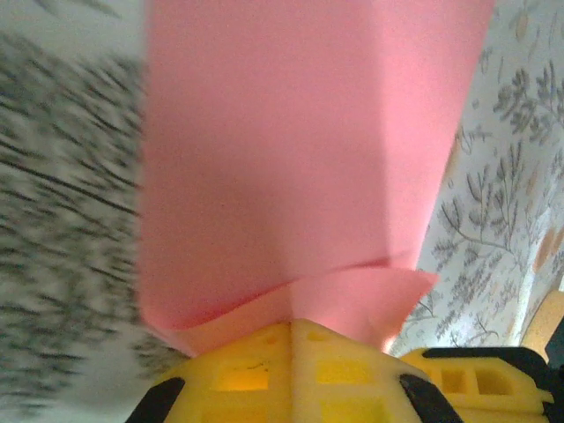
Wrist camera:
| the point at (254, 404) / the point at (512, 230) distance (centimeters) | 20.0 |
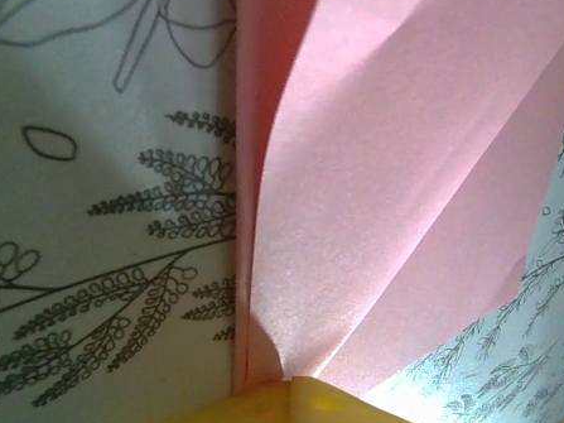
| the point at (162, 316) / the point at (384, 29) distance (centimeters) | 4.9 |
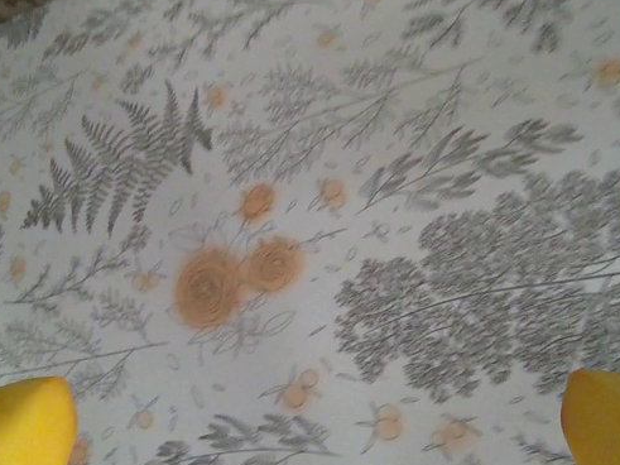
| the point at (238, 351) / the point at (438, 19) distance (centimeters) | 21.3 |
